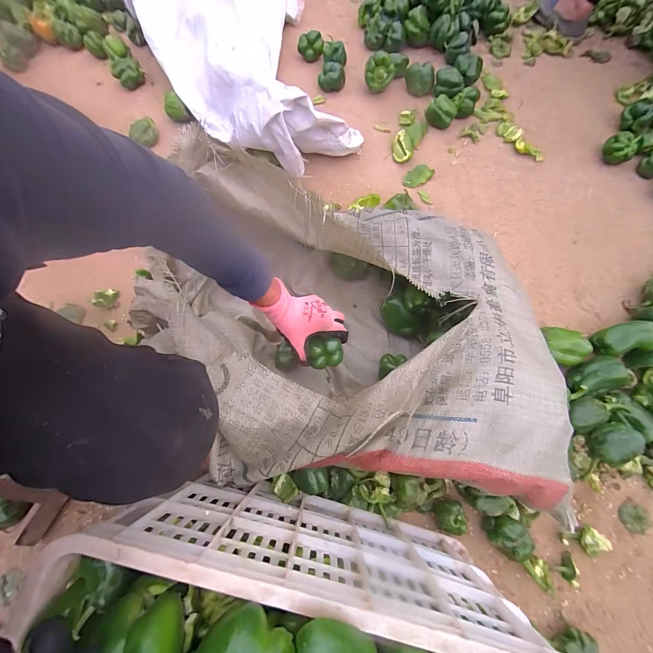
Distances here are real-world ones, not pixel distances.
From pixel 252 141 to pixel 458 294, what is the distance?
60.7 centimetres

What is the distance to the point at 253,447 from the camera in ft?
1.468

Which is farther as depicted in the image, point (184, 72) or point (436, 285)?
point (184, 72)

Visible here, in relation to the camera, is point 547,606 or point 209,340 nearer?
point 209,340

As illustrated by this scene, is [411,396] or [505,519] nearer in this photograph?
[411,396]

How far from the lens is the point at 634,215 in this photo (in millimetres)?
751

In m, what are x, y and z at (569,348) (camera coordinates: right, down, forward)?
(0.474, 0.042, 0.614)

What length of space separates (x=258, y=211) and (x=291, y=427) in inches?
15.34

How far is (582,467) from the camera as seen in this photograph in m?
0.584

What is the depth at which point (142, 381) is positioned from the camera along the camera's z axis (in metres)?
0.233

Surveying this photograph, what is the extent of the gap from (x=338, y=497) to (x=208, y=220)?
1.597 ft

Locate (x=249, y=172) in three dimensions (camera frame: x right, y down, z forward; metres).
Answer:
(-0.151, -0.302, 0.616)

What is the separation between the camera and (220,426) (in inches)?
16.84

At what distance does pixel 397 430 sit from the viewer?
46.0 centimetres

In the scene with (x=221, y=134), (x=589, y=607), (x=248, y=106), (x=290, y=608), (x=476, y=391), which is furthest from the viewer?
(x=221, y=134)

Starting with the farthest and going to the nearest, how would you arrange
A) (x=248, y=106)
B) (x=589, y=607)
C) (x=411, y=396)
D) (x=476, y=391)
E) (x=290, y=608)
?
(x=248, y=106), (x=589, y=607), (x=476, y=391), (x=411, y=396), (x=290, y=608)

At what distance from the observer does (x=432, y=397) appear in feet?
1.544

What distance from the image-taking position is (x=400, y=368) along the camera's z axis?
1.427 feet

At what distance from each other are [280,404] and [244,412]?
5.0 centimetres

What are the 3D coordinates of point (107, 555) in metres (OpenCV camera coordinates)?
(-0.190, 0.199, 0.274)

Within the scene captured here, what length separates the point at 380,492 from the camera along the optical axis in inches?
21.23

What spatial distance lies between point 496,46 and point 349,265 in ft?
2.804

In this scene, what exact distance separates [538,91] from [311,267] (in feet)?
2.791
